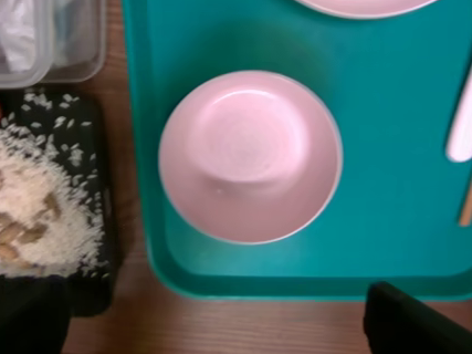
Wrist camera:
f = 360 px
**Question:** Is the teal tray near (213, 23) in line with the gripper's direction of pointing to within 3.9 cm?
**Answer:** No.

**Question:** If the gripper moves 38 cm forward, will its fingertips undershoot the teal tray near (213, 23)?
**Answer:** No.

